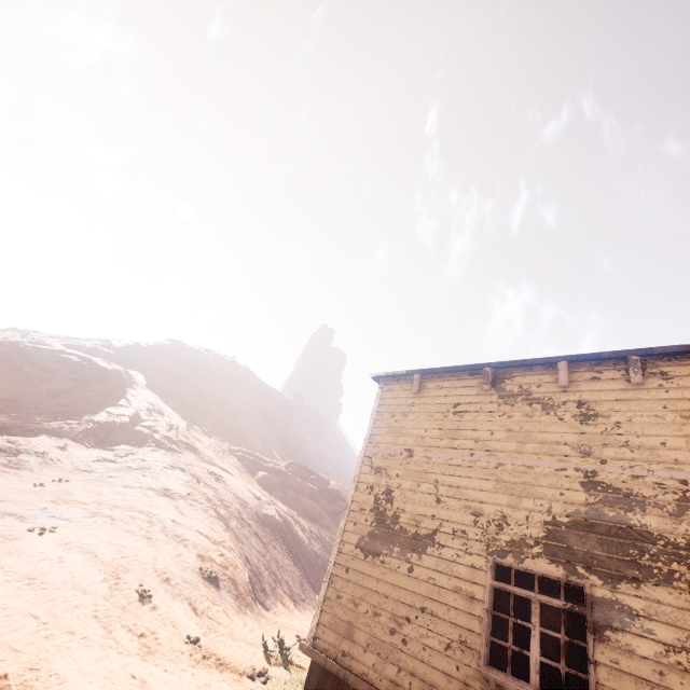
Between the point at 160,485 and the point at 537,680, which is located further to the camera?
the point at 160,485

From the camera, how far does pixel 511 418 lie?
6980 mm

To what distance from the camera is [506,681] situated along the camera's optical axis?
4.79 metres

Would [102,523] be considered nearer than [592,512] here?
No

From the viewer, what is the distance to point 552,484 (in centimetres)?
590

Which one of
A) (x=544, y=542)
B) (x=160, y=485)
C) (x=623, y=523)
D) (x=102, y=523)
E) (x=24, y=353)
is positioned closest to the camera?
(x=623, y=523)

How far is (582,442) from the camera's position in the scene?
5992 millimetres

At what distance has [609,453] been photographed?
5.68 meters

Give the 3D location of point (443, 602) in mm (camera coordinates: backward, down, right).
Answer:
(-5848, 4358, 1672)

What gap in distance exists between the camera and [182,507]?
50.6ft

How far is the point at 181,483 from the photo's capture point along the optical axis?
18094 millimetres

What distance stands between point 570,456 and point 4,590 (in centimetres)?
1074

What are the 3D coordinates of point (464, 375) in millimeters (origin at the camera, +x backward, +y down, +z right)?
(-8242, 734, 2846)

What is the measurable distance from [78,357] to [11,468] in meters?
16.5

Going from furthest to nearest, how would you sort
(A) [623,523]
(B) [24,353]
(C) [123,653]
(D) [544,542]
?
(B) [24,353] > (C) [123,653] > (D) [544,542] > (A) [623,523]

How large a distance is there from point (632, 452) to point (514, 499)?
78.0 inches

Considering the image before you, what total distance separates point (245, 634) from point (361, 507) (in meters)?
5.85

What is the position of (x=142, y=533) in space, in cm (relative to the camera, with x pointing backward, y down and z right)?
(-1179, 643, -691)

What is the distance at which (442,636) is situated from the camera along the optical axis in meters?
5.59

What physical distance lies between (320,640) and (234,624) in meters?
4.87

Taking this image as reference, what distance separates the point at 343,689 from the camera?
609 cm

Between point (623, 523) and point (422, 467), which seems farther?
point (422, 467)

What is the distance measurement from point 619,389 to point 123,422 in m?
27.0
